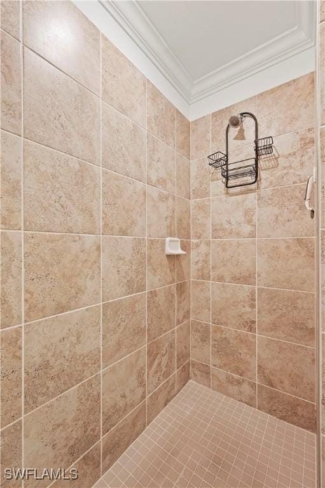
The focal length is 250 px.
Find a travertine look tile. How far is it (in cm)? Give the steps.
Location: (67, 112)
Edges: (23, 52), (96, 162)
Size in pixels = √((96 − 23)² + (162 − 52)²) = 132 px
Real size ≈ 48.5 cm
Distance = focal length × real size ÷ size in pixels = 250 × 48.5 ÷ 132 = 91.9 cm
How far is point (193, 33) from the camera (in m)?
1.27
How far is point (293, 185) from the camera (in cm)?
130.7
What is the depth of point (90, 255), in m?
1.01
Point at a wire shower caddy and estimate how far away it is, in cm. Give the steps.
Location: (242, 166)
Edges: (225, 184), (257, 124)
Size in pixels = √((257 − 225)² + (184 − 124)²) = 68 px
Real size ≈ 40.8 cm
Distance = focal length × real size ÷ size in pixels = 250 × 40.8 ÷ 68 = 150.0 cm
